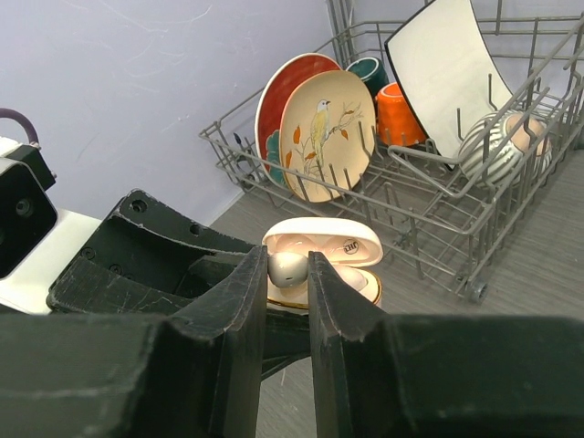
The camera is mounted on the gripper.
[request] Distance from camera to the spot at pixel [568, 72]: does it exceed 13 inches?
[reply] yep
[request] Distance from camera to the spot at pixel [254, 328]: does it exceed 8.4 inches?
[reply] nope
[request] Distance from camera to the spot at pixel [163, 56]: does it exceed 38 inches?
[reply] nope
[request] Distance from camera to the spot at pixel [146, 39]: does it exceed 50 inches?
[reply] nope
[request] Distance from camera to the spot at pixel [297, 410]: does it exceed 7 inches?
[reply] yep
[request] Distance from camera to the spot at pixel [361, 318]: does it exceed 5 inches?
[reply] nope
